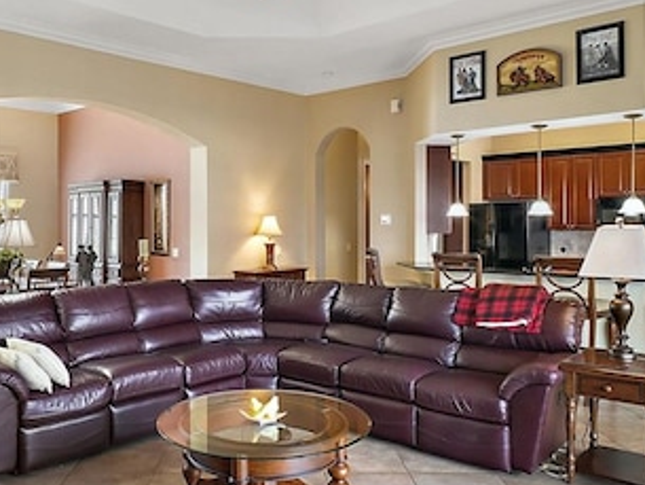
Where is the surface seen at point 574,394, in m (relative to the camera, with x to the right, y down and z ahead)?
(1.40, 0.86, 3.64)

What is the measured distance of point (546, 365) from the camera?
3.67 metres

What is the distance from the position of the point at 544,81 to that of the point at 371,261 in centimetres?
243

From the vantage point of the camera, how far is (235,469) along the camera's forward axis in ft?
8.80

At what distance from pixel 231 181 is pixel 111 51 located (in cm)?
209

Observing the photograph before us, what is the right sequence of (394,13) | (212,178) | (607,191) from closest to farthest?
(394,13)
(212,178)
(607,191)

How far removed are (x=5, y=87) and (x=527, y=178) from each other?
703 centimetres

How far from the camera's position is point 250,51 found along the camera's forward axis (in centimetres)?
660

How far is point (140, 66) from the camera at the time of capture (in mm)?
6426

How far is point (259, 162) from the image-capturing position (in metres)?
7.85

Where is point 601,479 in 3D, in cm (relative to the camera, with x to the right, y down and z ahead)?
(156, 133, 367)

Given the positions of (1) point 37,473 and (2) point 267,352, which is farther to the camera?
(2) point 267,352

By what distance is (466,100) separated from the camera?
6309 mm

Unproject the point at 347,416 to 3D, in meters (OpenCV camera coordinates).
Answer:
(0.12, 0.90, 3.25)

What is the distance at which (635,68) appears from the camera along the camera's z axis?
5.29 meters

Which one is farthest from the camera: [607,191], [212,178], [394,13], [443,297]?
[607,191]

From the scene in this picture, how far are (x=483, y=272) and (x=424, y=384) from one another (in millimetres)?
2109

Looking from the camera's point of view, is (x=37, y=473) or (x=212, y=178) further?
(x=212, y=178)

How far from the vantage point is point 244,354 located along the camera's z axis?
182 inches

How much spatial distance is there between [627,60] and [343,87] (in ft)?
12.0

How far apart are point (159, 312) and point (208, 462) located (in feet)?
7.27

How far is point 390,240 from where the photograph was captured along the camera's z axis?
7.72 m

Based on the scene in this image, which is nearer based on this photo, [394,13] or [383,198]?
[394,13]
